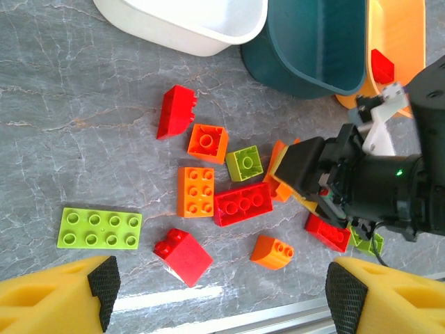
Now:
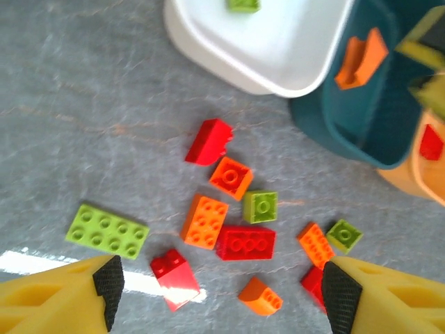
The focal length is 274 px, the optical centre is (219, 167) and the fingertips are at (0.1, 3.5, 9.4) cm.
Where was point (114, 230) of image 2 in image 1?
[106, 224]
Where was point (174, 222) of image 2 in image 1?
[165, 202]
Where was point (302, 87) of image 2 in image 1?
[250, 30]
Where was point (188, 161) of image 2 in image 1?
[161, 138]
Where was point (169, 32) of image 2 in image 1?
[102, 12]
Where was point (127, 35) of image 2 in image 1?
[58, 24]
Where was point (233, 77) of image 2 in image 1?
[179, 40]
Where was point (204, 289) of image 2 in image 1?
[215, 260]
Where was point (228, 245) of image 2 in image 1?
[224, 211]
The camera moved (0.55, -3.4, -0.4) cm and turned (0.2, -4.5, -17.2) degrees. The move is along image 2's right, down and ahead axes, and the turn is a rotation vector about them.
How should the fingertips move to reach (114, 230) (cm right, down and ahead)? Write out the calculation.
In image 1: (106, 224)
Lens distortion: small
Without the rotation = (106, 224) rotated by (-0.2, 4.5, 17.2) degrees = (119, 191)
Parallax in y = 191 - 230 = -39 px
Pixels from centre = 191 - 167 = 24 px
Depth = (focal length · move down - pixels from centre · move ahead) / parallax = (274 · (-3.4) - 24 · (-0.4)) / (-39) = (-931.6 - (-9.6)) / (-39) = -922 / (-39) = 23.6 cm
Right of the camera = (x - centre x) · depth / focal length = (114 - 219) · 23.6 / 274 = -9.0 cm
Down from the camera = (y - centre y) · depth / focal length = (230 - 167) · 23.6 / 274 = 5.4 cm
From the fingertips = (right, down, depth) - fingertips = (-9.0, 5.4, 23.6) - (0.1, 3.5, 9.4) = (-9.1, 1.9, 14.2) cm
Is that point where the fingertips would close? no
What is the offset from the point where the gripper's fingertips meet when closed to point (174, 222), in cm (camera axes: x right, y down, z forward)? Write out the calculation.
In image 1: (165, 202)
Lens distortion: small
Without the rotation = (165, 202) rotated by (-0.2, 4.5, 17.2) degrees = (179, 188)
Parallax in y = 188 - 222 = -34 px
Pixels from centre = 188 - 167 = 21 px
Depth = (focal length · move down - pixels from centre · move ahead) / parallax = (274 · (-3.4) - 21 · (-0.4)) / (-34) = (-931.6 - (-8.4)) / (-34) = -923.2 / (-34) = 27.2 cm
Right of the camera = (x - centre x) · depth / focal length = (174 - 219) · 27.2 / 274 = -4.5 cm
Down from the camera = (y - centre y) · depth / focal length = (222 - 167) · 27.2 / 274 = 5.5 cm
From the fingertips = (right, down, depth) - fingertips = (-4.5, 5.5, 27.2) - (0.1, 3.5, 9.4) = (-4.6, 2.0, 17.8) cm
Is that point where the fingertips would close? no
